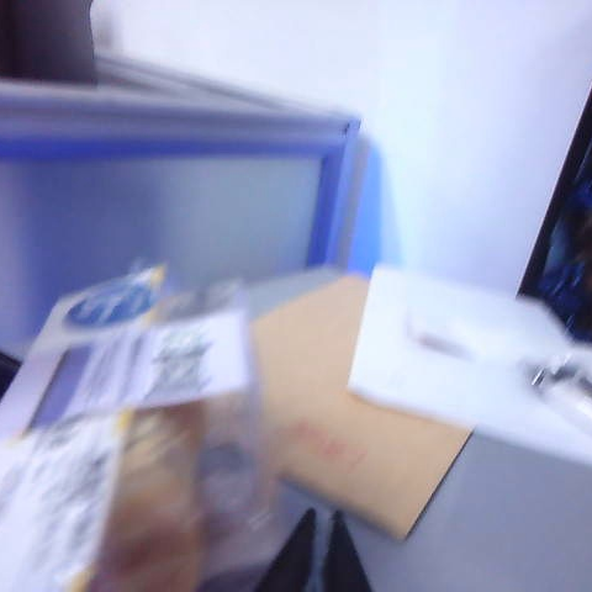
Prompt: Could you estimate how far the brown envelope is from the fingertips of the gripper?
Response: 15.1 cm

